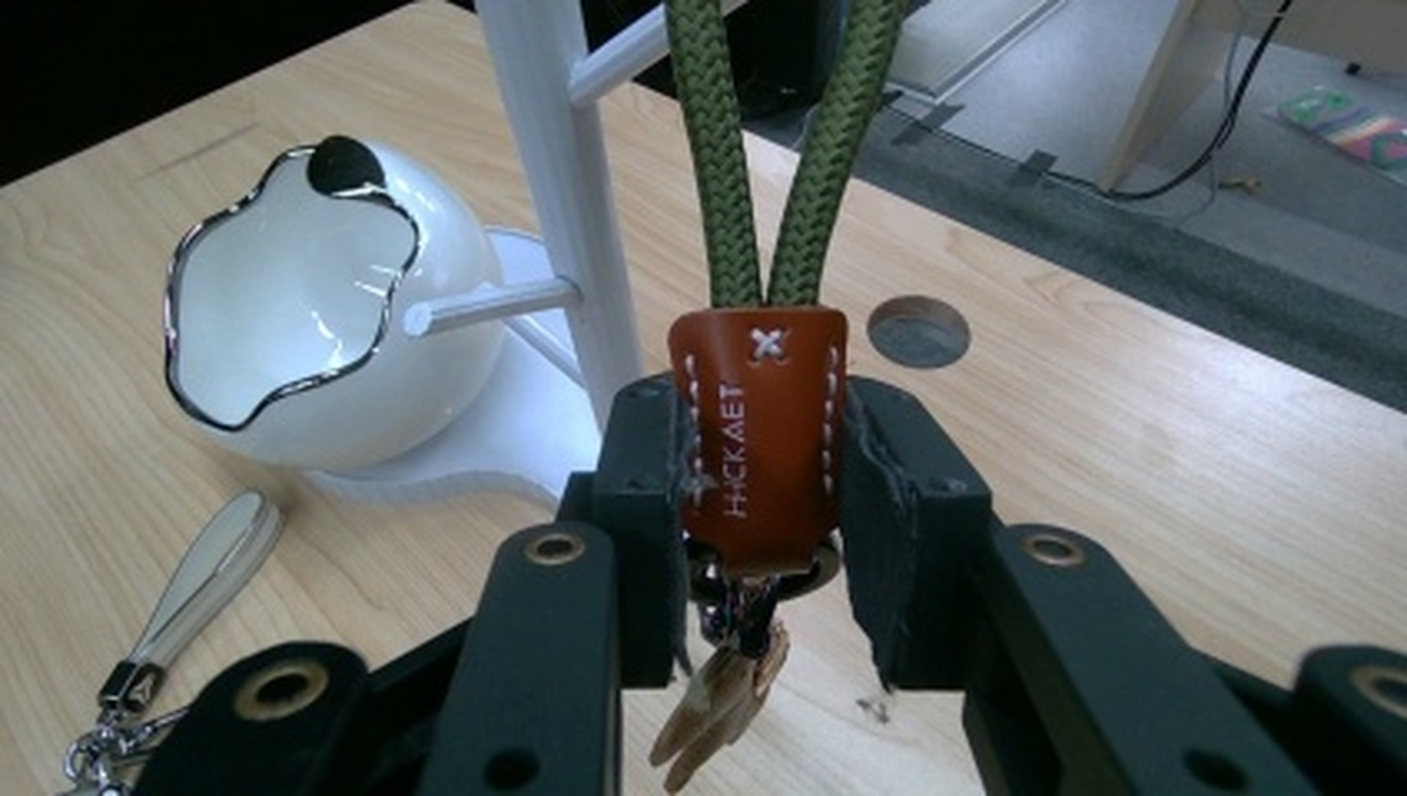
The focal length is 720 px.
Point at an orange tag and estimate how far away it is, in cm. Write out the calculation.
Pixel: (758, 356)
Opposite edges: (758, 310), (758, 575)
Apparent size = 575 − 310 = 265 px
Actual size ≈ 3.5 cm
Distance from the camera = focal length × actual size ÷ apparent size = 720 × 3.5 ÷ 265 = 9.5 cm
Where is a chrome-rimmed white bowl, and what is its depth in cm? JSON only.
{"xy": [350, 240], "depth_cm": 32.2}
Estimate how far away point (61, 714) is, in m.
0.266
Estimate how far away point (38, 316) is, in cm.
40.6
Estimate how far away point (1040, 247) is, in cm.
134.1
